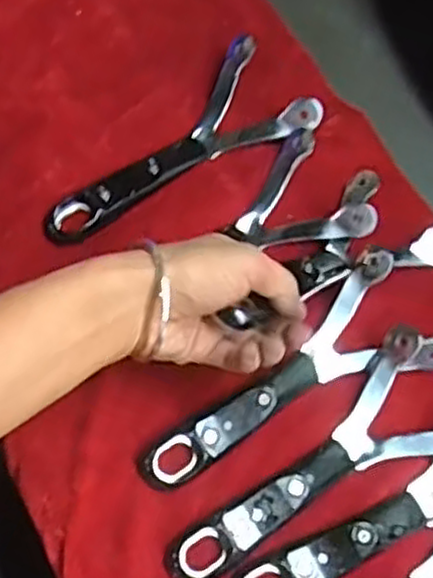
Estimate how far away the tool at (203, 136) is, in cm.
52.8
